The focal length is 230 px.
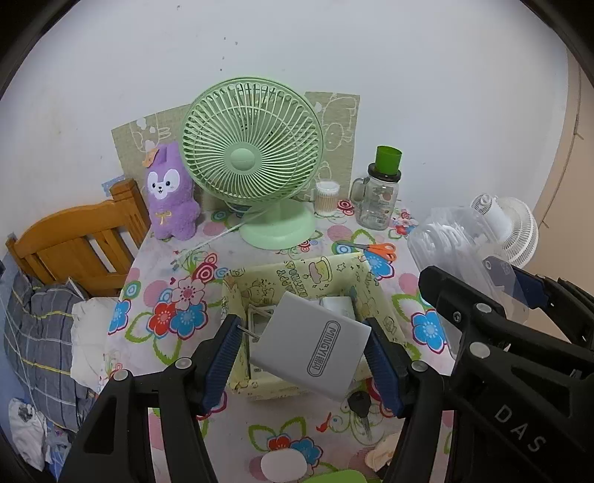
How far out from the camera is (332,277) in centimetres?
33.5

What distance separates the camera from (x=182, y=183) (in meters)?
0.427

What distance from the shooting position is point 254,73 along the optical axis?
350 mm

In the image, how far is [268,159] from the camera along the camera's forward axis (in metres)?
0.287

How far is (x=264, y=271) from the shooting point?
0.992ft

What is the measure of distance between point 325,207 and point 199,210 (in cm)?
29.7

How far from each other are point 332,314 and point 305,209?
0.452 meters

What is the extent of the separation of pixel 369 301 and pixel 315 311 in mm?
212

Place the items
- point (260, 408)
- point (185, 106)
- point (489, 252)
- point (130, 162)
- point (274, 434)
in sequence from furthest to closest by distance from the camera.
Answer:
point (130, 162) → point (185, 106) → point (260, 408) → point (274, 434) → point (489, 252)

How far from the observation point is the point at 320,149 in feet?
0.992

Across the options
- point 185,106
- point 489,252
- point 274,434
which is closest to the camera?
point 489,252

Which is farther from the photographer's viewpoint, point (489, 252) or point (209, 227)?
point (209, 227)

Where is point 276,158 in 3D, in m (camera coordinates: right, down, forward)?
(-0.032, -0.138, 0.287)

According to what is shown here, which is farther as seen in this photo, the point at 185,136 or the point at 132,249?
the point at 132,249

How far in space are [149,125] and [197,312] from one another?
0.437m

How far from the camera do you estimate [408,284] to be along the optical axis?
40.2cm

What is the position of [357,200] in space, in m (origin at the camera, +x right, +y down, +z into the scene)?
(0.135, -0.138, 0.508)

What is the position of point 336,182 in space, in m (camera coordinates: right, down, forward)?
(0.089, -0.186, 0.522)

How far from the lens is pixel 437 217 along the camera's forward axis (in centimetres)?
12.1

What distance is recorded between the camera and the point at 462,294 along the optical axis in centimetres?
8.3

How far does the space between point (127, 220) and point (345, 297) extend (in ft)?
1.936

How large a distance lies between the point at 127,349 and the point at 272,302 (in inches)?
11.20

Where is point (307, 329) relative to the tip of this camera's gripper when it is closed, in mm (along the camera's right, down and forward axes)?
(4, -3, -31)

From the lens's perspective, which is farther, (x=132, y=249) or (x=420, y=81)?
(x=132, y=249)

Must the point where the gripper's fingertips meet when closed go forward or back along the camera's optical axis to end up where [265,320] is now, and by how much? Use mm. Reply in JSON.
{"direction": "forward", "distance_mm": 194}

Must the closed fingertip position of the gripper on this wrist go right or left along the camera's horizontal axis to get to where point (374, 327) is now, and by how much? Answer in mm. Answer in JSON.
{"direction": "right", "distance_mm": 37}

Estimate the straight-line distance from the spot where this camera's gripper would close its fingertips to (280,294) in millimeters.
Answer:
208
